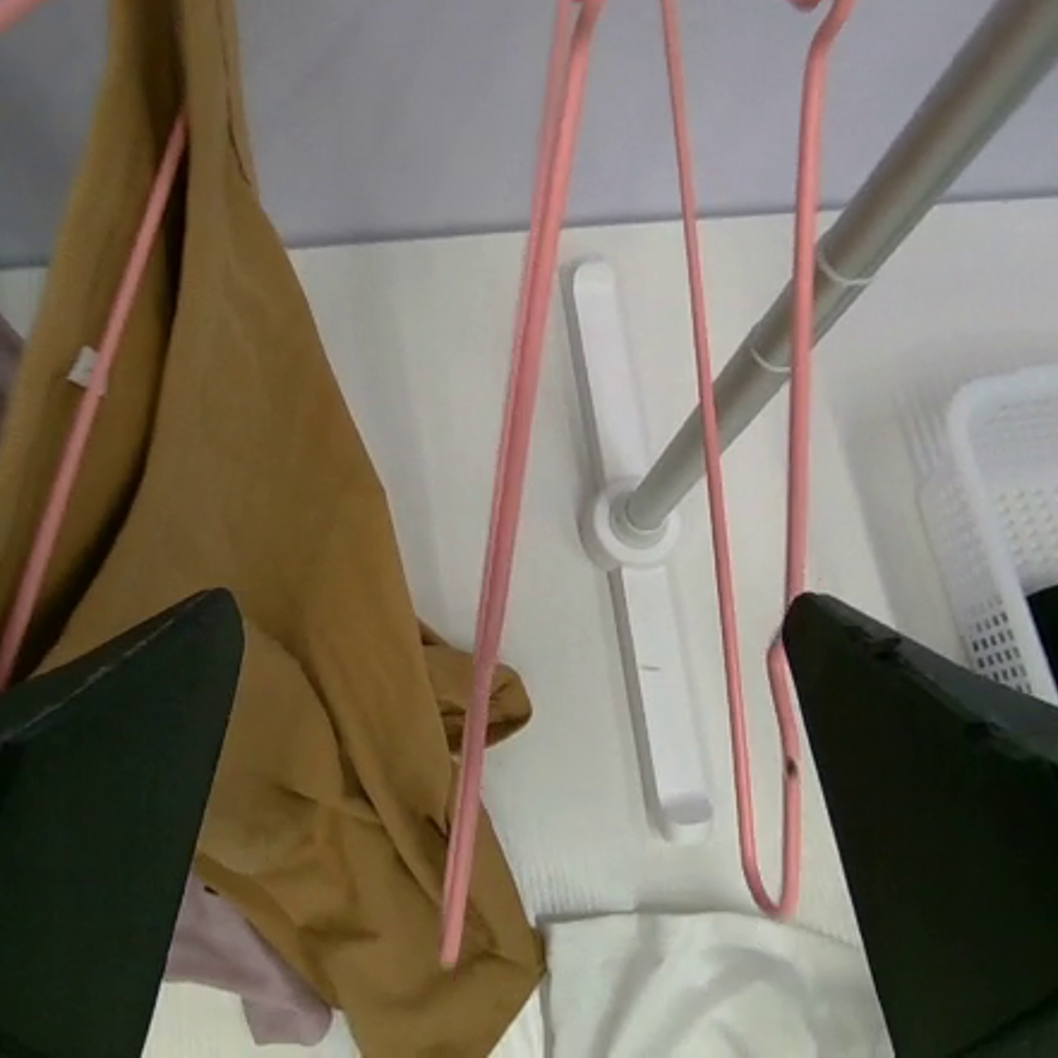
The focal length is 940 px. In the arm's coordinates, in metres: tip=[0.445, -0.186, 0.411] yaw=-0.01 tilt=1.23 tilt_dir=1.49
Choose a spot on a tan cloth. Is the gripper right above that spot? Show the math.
Tan cloth: pixel (229, 476)
Where the gripper would land: (399, 766)
Gap right in the image ≈ -0.076 m
Gap up in the image ≈ 0.088 m
Image right, in the arm's axes = (cos(yaw), sin(yaw)) = (cos(-0.01), sin(-0.01)) = (1.000, -0.010)
Image up, in the arm's axes = (-sin(yaw), cos(yaw)) = (0.010, 1.000)
Move = gap right * image right + gap up * image up = -0.076 * (1.000, -0.010) + 0.088 * (0.010, 1.000) = (-0.075, 0.089) m
Goal = tip + move = (0.445, -0.186) + (-0.075, 0.089) = (0.370, -0.097) m
Distance to move = sqrt((-0.075)^2 + 0.089^2) = 0.116 m
Lined up (within 0.02 m)? 0.116 >= 0.02, so no
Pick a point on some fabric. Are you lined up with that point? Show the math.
Fabric: pixel (644, 984)
Where the gripper would land: (399, 766)
Gap right in the image ≈ 0.140 m
Gap up in the image ≈ -0.110 m
Image right, in the arm's axes = (cos(yaw), sin(yaw)) = (cos(-0.01), sin(-0.01)) = (1.000, -0.010)
Image up, in the arm's axes = (-sin(yaw), cos(yaw)) = (0.010, 1.000)
Move = gap right * image right + gap up * image up = 0.140 * (1.000, -0.010) + (-0.110) * (0.010, 1.000) = (0.139, -0.111) m
Goal = tip + move = (0.445, -0.186) + (0.139, -0.111) = (0.584, -0.297) m
Distance to move = sqrt(0.139^2 + (-0.111)^2) = 0.178 m
Lined up (within 0.02 m)? 0.178 >= 0.02, so no
